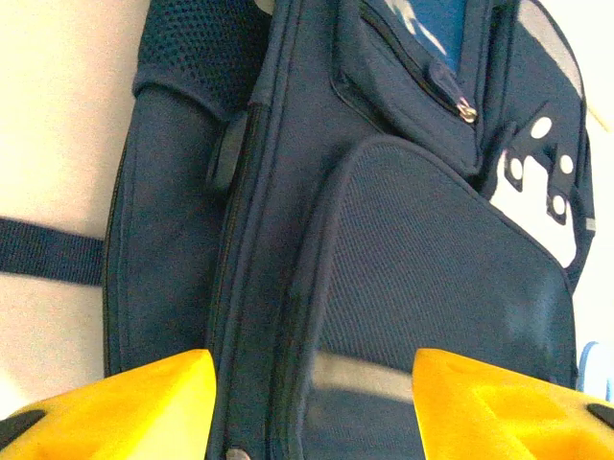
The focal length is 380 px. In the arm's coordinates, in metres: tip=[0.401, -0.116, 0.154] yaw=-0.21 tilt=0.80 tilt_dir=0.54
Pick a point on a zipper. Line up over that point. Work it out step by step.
Zipper: pixel (439, 85)
Spot straight below the gripper: (228, 330)
Gap right in the image ≈ 0.122 m
Gap up in the image ≈ 0.116 m
Image right, in the arm's axes = (cos(yaw), sin(yaw)) = (cos(-0.21), sin(-0.21)) = (0.978, -0.208)
Image up, in the arm's axes = (-sin(yaw), cos(yaw)) = (0.208, 0.978)
Move = gap right × image right + gap up × image up = 0.122 × (0.978, -0.208) + 0.116 × (0.208, 0.978) = (0.143, 0.088) m
Goal = tip + move = (0.401, -0.116) + (0.143, 0.088) = (0.544, -0.028) m
Length of the move = √(0.143² + 0.088²) = 0.168 m
Already lined up (within 0.02 m)? 0.168 ≥ 0.02, so no
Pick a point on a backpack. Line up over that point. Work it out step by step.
Backpack: pixel (329, 213)
Spot straight below the gripper: (228, 330)
Gap right in the image ≈ 0.035 m
Gap up in the image ≈ 0.042 m
Image right, in the arm's axes = (cos(yaw), sin(yaw)) = (cos(-0.21), sin(-0.21)) = (0.978, -0.208)
Image up, in the arm's axes = (-sin(yaw), cos(yaw)) = (0.208, 0.978)
Move = gap right × image right + gap up × image up = 0.035 × (0.978, -0.208) + 0.042 × (0.208, 0.978) = (0.043, 0.034) m
Goal = tip + move = (0.401, -0.116) + (0.043, 0.034) = (0.444, -0.082) m
Length of the move = √(0.043² + 0.034²) = 0.055 m
Already lined up (within 0.02 m)? 0.055 ≥ 0.02, so no
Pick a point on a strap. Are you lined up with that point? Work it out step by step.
Strap: pixel (33, 249)
Spot straight below the gripper: (228, 330)
Gap right in the image ≈ -0.058 m
Gap up in the image ≈ 0.031 m
Image right, in the arm's axes = (cos(yaw), sin(yaw)) = (cos(-0.21), sin(-0.21)) = (0.978, -0.208)
Image up, in the arm's axes = (-sin(yaw), cos(yaw)) = (0.208, 0.978)
Move = gap right × image right + gap up × image up = -0.058 × (0.978, -0.208) + 0.031 × (0.208, 0.978) = (-0.050, 0.042) m
Goal = tip + move = (0.401, -0.116) + (-0.050, 0.042) = (0.351, -0.074) m
Length of the move = √((-0.050)² + 0.042²) = 0.065 m
Lined up (within 0.02 m)? 0.065 ≥ 0.02, so no
